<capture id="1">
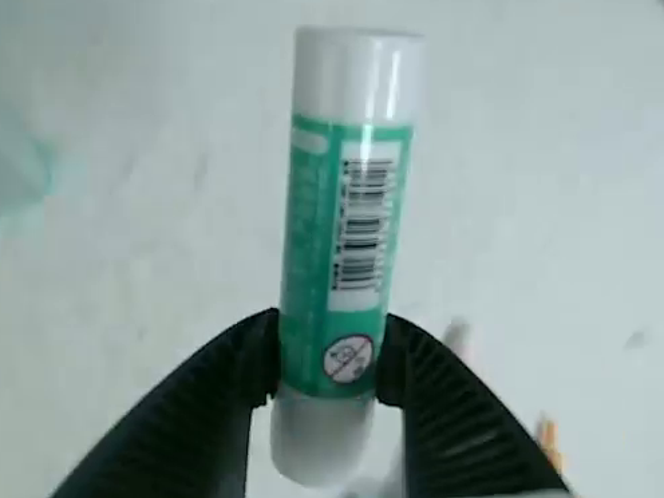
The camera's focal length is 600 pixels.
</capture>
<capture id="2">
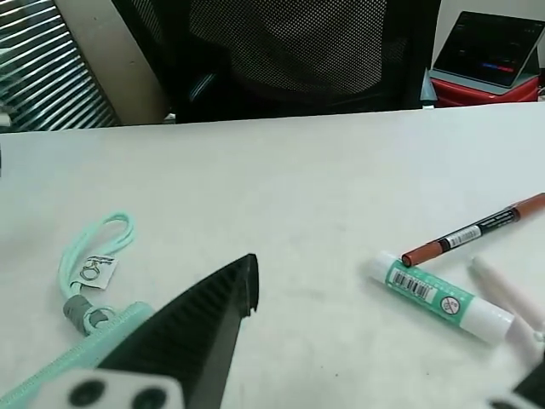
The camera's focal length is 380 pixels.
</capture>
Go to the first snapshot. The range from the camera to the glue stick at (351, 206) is 0.11 metres.
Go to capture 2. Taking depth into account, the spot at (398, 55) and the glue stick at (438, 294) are 0.42 metres apart.
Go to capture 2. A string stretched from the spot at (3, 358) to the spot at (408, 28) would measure 0.56 metres.
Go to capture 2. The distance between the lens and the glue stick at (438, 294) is 0.23 metres.
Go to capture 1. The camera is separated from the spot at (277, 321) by 0.13 metres.
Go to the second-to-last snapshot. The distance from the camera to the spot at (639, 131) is 0.33 metres.
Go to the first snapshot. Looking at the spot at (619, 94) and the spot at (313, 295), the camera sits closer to the spot at (313, 295).
